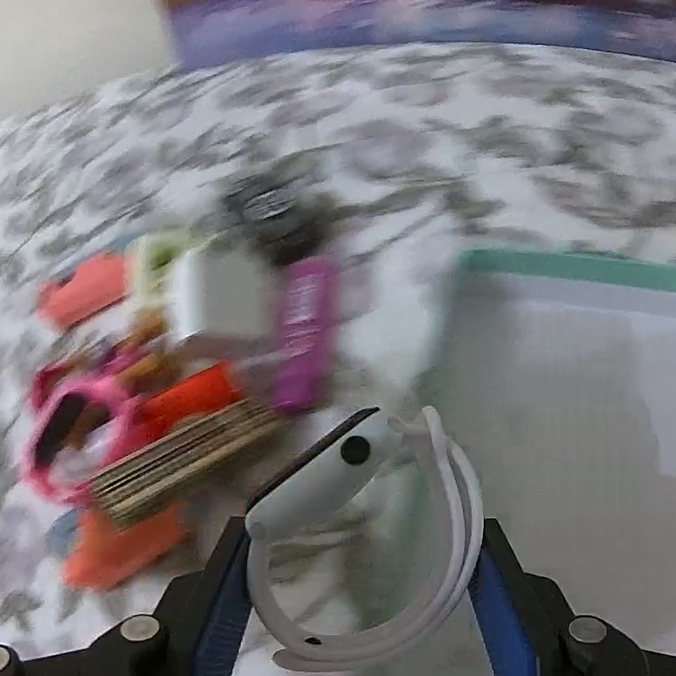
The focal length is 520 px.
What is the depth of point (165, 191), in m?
0.323
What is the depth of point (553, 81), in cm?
31.1
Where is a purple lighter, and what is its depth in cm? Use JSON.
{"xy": [312, 279], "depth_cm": 24.4}
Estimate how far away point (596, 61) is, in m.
0.321
